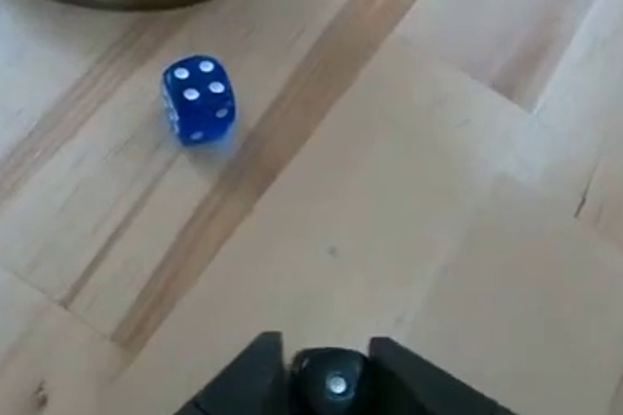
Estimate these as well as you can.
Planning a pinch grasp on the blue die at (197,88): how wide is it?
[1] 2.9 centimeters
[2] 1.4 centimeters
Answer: 2
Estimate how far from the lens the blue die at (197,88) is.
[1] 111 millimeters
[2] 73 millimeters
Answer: 1
